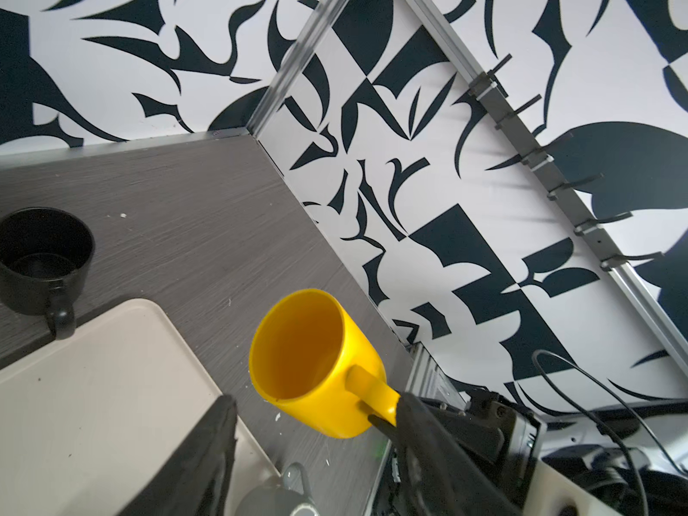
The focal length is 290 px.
If x-coordinates increased from the right edge toward the left edge, would the yellow mug @ column 327, row 379 have a higher x-coordinate than the black mug @ column 41, row 239?
No.
Which side of the frame should the arm head for if it wants to avoid the black mug @ column 41, row 239: left or right?
Right.
